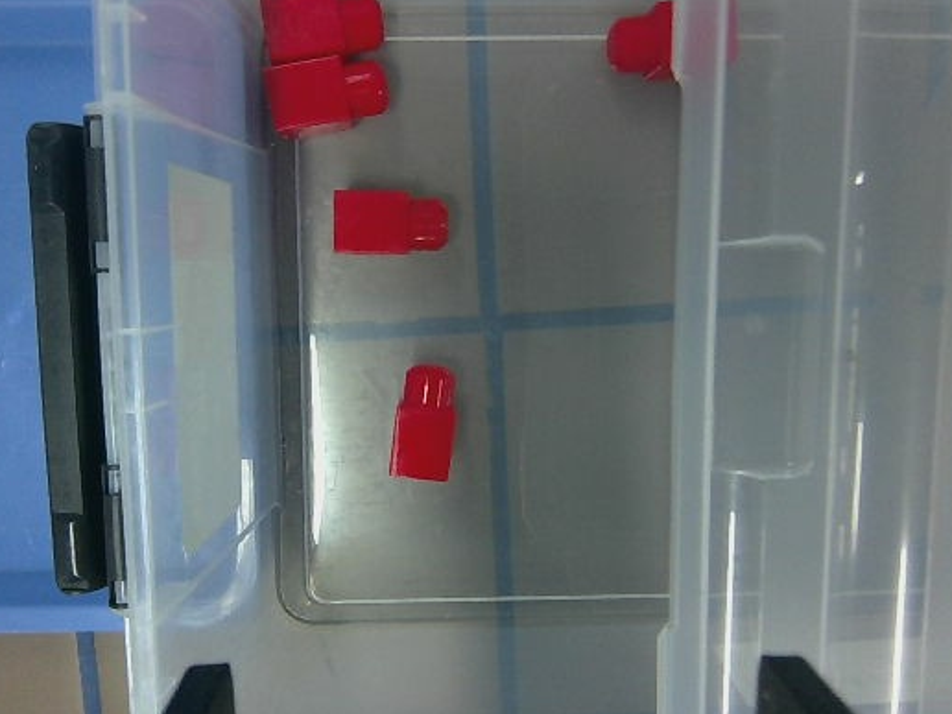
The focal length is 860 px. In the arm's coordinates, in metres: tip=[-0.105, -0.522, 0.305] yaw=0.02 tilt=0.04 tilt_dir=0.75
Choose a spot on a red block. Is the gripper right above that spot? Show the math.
Red block: at (310, 24)
Spot straight below the gripper: (437, 432)
Offset right in the picture ≈ -0.057 m
Offset up in the picture ≈ 0.202 m
Picture right, in the arm's axes = (cos(yaw), sin(yaw)) = (cos(0.02), sin(0.02)) = (1.000, 0.020)
Picture up, in the arm's axes = (-sin(yaw), cos(yaw)) = (-0.020, 1.000)
Move = offset right * picture right + offset up * picture up = -0.057 * (1.000, 0.020) + 0.202 * (-0.020, 1.000) = (-0.061, 0.201) m
New position = tip + move = (-0.105, -0.522) + (-0.061, 0.201) = (-0.166, -0.321) m
Distance to move = sqrt((-0.061)^2 + 0.201^2) = 0.210 m
Lined up (within 0.02 m)? 0.210 >= 0.02, so no
